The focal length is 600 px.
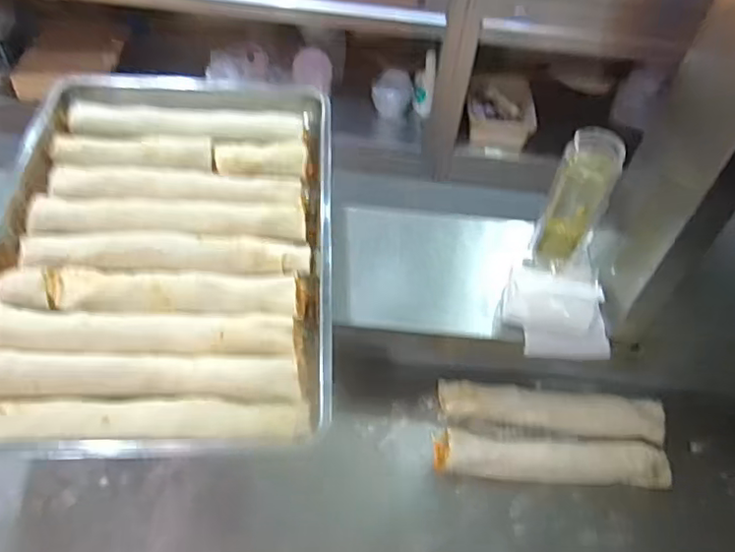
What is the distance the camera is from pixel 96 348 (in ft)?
2.055

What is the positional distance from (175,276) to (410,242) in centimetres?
30.6

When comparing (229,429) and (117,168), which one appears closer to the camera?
(229,429)

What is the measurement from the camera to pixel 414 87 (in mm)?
2332

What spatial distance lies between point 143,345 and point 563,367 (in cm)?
52.7

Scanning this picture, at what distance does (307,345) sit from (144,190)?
1.036 feet

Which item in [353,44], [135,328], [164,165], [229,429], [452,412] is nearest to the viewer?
[229,429]

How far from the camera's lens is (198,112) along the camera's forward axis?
892 mm

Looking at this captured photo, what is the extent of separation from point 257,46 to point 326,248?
187.7cm

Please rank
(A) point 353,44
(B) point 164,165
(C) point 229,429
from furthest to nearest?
(A) point 353,44 → (B) point 164,165 → (C) point 229,429

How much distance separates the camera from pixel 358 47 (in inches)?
92.88

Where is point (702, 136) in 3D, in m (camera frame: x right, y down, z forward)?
(0.321, -0.133, 0.583)

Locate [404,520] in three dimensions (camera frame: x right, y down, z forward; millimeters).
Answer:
(44, 287, 687)

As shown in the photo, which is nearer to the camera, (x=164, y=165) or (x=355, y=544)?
(x=355, y=544)

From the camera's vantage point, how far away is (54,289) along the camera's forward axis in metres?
0.671

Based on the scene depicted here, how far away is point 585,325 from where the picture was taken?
28.02 inches

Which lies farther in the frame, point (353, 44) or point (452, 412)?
point (353, 44)

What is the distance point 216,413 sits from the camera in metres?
0.585

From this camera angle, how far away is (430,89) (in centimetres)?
230.0

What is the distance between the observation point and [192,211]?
778 millimetres

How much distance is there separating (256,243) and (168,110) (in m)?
0.284

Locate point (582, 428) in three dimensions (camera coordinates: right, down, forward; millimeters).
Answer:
(273, 194, 746)

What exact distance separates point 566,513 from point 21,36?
8.679 feet
